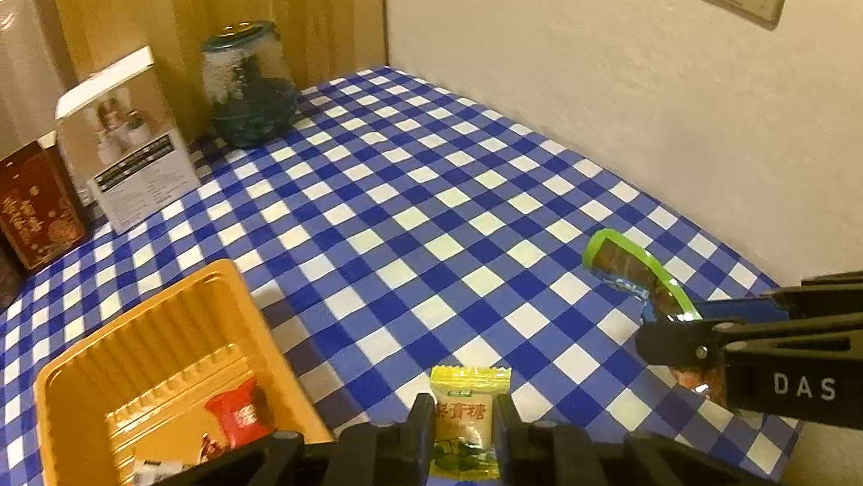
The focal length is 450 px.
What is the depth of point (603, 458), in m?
0.090
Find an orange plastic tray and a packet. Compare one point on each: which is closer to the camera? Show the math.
Orange plastic tray: pixel (127, 393), depth ≈ 29.5 cm
Packet: pixel (463, 453), depth ≈ 15.2 cm
Compare the depths: 15.2 < 29.5
Closer to the camera: packet
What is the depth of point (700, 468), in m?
0.076
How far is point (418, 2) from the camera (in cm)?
59.8
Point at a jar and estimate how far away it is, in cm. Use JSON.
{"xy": [247, 80], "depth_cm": 47.1}
